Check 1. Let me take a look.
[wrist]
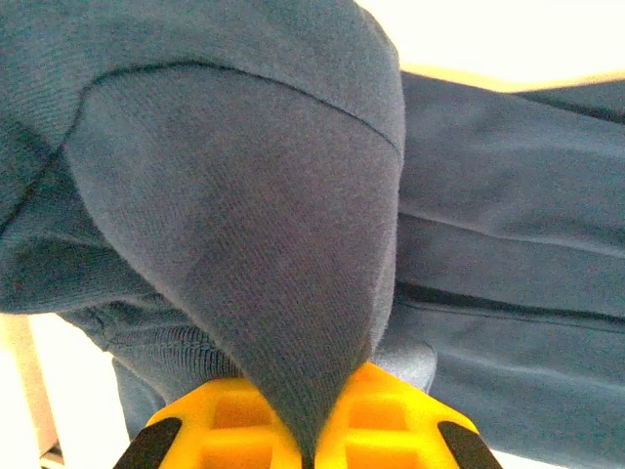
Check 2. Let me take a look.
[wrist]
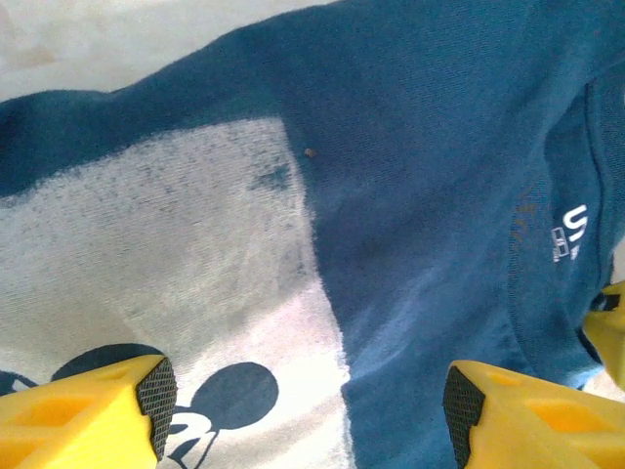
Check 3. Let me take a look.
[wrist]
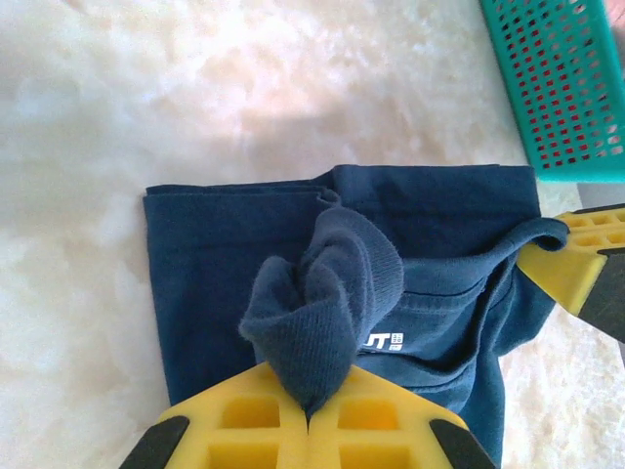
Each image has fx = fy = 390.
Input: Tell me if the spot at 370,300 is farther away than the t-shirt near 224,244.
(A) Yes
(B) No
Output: (B)
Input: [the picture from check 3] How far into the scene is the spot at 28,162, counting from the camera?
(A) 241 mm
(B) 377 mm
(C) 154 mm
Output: (C)
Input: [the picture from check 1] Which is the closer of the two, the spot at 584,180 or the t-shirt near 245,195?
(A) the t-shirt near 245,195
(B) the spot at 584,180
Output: (A)
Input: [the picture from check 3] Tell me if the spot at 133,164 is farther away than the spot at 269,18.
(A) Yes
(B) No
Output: (B)
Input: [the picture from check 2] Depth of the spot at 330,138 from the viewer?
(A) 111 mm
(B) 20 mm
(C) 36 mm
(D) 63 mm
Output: (A)
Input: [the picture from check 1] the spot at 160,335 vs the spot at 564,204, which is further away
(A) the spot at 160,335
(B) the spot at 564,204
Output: (B)
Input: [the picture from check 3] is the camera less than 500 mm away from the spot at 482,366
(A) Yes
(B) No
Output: (A)
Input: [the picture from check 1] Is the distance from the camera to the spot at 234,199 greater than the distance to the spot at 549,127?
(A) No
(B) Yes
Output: (A)
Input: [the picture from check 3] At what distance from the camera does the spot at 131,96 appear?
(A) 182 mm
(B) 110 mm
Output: (A)
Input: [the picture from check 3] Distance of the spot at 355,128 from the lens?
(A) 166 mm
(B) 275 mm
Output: (B)
